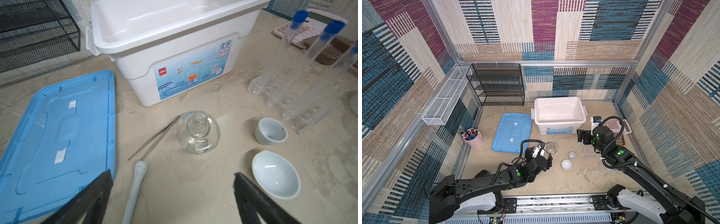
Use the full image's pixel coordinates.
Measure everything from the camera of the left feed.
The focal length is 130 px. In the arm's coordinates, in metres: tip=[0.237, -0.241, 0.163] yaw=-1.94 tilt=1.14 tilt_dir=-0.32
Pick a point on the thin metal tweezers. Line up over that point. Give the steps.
Thin metal tweezers: pixel (160, 131)
Going straight down, the gripper lands at: (178, 199)
Offset right in the picture ≈ -0.036 m
Offset up in the picture ≈ 0.117 m
Picture right, in the arm's axes = (cos(yaw), sin(yaw)) = (cos(-1.94), sin(-1.94)) = (-0.361, -0.933)
Picture up, in the arm's axes = (-sin(yaw), cos(yaw)) = (0.933, -0.361)
Move = offset right × picture right + offset up × picture up = -0.036 × (-0.361, -0.933) + 0.117 × (0.933, -0.361) = (0.122, -0.009) m
Target = tip + move = (0.237, -0.241) + (0.122, -0.009) = (0.359, -0.250) m
Distance to move = √(0.122² + (-0.009)²) = 0.122 m
Lined up already (within 0.02 m)? 0.122 ≥ 0.02, so no
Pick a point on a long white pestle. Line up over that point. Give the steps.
Long white pestle: pixel (135, 186)
Going straight down, the gripper lands at: (178, 199)
Offset right in the picture ≈ -0.073 m
Offset up in the picture ≈ 0.017 m
Picture right, in the arm's axes = (cos(yaw), sin(yaw)) = (cos(-1.94), sin(-1.94)) = (-0.361, -0.933)
Picture up, in the arm's axes = (-sin(yaw), cos(yaw)) = (0.933, -0.361)
Move = offset right × picture right + offset up × picture up = -0.073 × (-0.361, -0.933) + 0.017 × (0.933, -0.361) = (0.042, 0.062) m
Target = tip + move = (0.237, -0.241) + (0.042, 0.062) = (0.279, -0.179) m
Distance to move = √(0.042² + 0.062²) = 0.075 m
Lined up already (within 0.02 m)? 0.075 ≥ 0.02, so no
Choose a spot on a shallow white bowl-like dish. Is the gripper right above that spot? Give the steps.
Shallow white bowl-like dish: pixel (276, 175)
Going straight down, the gripper lands at: (178, 199)
Offset right in the picture ≈ 0.163 m
Offset up in the picture ≈ 0.028 m
Picture right, in the arm's axes = (cos(yaw), sin(yaw)) = (cos(-1.94), sin(-1.94)) = (-0.361, -0.933)
Picture up, in the arm's axes = (-sin(yaw), cos(yaw)) = (0.933, -0.361)
Move = offset right × picture right + offset up × picture up = 0.163 × (-0.361, -0.933) + 0.028 × (0.933, -0.361) = (-0.033, -0.162) m
Target = tip + move = (0.237, -0.241) + (-0.033, -0.162) = (0.204, -0.403) m
Distance to move = √((-0.033)² + (-0.162)²) = 0.165 m
Lined up (within 0.02 m)? 0.165 ≥ 0.02, so no
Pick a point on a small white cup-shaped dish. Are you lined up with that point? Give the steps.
Small white cup-shaped dish: pixel (271, 131)
Going straight down, the gripper lands at: (178, 199)
Offset right in the picture ≈ 0.186 m
Offset up in the picture ≈ 0.097 m
Picture right, in the arm's axes = (cos(yaw), sin(yaw)) = (cos(-1.94), sin(-1.94)) = (-0.361, -0.933)
Picture up, in the arm's axes = (-sin(yaw), cos(yaw)) = (0.933, -0.361)
Move = offset right × picture right + offset up × picture up = 0.186 × (-0.361, -0.933) + 0.097 × (0.933, -0.361) = (0.023, -0.209) m
Target = tip + move = (0.237, -0.241) + (0.023, -0.209) = (0.260, -0.450) m
Distance to move = √(0.023² + (-0.209)²) = 0.210 m
Lined up (within 0.02 m)? 0.210 ≥ 0.02, so no
